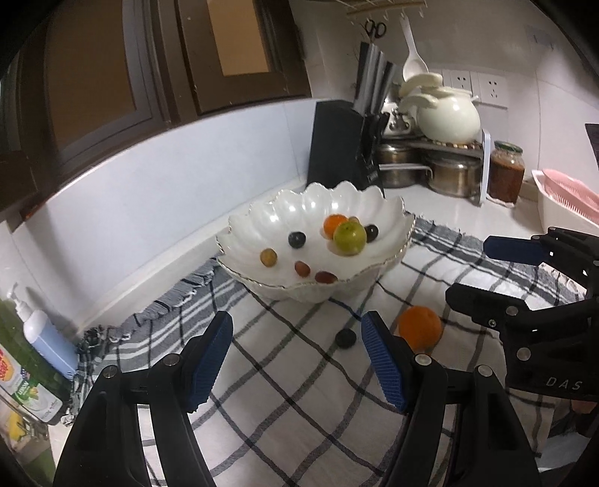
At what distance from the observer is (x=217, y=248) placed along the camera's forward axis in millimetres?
414

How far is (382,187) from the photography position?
18.19 inches

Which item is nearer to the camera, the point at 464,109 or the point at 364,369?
the point at 364,369

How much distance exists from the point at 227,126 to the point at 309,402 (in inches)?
17.50

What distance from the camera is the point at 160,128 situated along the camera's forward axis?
38.2cm

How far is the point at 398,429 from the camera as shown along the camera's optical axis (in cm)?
14.0

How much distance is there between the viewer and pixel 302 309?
28.0 cm

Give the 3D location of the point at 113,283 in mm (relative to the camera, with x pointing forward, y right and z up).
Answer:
(296, -310, -48)

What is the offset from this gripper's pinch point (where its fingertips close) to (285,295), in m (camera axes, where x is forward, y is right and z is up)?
(0.113, -0.011, -0.009)

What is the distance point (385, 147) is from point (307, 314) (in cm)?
43.0

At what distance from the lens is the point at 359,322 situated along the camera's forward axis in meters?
0.25

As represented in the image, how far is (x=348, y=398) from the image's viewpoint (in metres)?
0.18

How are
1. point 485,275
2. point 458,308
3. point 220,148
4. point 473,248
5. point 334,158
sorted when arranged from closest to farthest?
point 458,308, point 485,275, point 473,248, point 220,148, point 334,158

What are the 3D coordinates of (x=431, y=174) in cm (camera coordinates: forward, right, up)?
(46.7, 32.8, 19.4)

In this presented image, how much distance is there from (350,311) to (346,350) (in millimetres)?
54

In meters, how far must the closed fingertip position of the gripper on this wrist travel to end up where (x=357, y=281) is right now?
0.11

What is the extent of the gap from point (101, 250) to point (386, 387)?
40.1cm

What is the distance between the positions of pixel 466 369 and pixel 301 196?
0.39 meters

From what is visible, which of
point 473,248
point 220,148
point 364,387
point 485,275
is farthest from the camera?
point 220,148

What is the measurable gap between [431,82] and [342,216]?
0.34 metres

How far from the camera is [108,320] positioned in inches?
11.05

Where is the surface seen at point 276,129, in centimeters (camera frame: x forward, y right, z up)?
(45.2, -4.4, 27.4)

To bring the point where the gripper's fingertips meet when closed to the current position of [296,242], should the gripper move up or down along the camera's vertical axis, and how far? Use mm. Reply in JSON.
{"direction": "up", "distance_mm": 54}

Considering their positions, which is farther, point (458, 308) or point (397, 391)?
point (458, 308)

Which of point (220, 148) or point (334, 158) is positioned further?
point (334, 158)

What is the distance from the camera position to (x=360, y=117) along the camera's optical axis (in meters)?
0.33

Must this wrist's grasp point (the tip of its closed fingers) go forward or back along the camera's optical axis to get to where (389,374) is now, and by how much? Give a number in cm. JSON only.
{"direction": "back", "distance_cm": 5.5}
